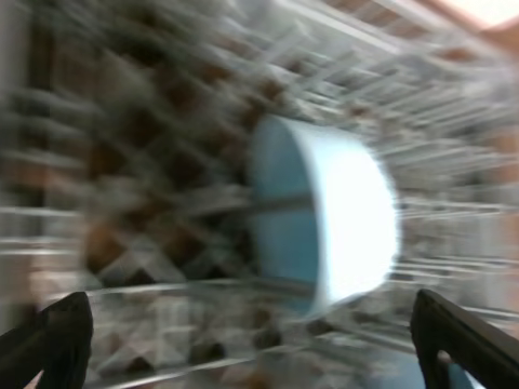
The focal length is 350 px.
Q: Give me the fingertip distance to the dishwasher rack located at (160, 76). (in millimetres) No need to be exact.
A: 206 millimeters
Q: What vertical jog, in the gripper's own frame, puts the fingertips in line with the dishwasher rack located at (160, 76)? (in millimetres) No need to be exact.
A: 43 millimeters up
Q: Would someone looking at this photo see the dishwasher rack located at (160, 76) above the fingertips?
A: yes
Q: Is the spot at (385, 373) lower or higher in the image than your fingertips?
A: lower
